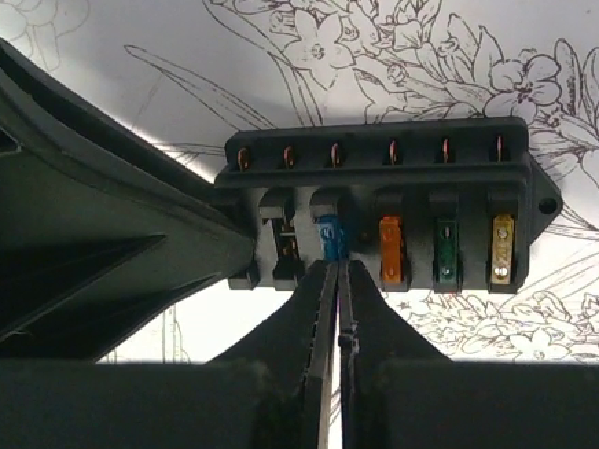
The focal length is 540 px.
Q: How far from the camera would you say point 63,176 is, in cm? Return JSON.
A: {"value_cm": 10.7}
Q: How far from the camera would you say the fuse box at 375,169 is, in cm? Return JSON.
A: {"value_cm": 15.3}
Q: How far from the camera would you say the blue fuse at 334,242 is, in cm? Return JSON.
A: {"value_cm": 15.1}
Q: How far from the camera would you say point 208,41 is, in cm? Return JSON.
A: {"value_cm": 17.0}
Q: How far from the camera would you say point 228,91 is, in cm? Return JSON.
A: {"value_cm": 17.6}
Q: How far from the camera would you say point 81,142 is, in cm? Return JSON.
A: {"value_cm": 11.1}
